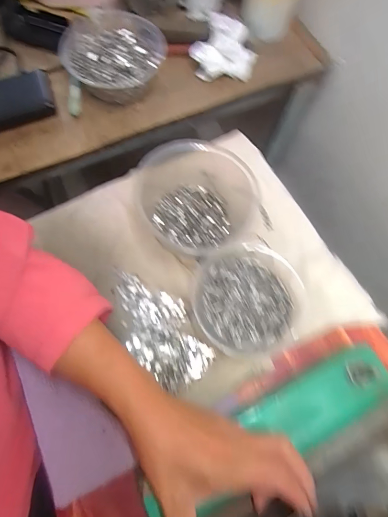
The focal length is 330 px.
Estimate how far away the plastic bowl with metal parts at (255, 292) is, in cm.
37.6
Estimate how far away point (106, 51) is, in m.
0.447
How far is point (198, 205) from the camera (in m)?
0.374
